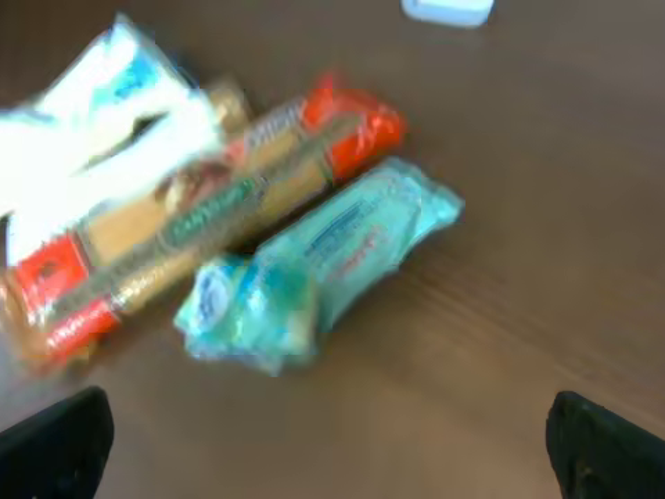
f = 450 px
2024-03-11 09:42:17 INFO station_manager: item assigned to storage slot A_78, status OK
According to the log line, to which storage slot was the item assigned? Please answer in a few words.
Storage slot A_78
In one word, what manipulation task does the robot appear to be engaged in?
Picking
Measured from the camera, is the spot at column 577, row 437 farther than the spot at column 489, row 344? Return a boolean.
false
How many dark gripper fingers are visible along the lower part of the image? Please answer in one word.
Two
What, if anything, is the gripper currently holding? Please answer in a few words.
Nothing at all
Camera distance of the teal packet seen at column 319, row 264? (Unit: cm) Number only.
29.4
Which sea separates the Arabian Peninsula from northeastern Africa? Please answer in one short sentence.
The Red Sea separates the Arabian Peninsula from northeastern Africa.
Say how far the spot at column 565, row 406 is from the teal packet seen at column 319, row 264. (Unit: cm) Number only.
21.3
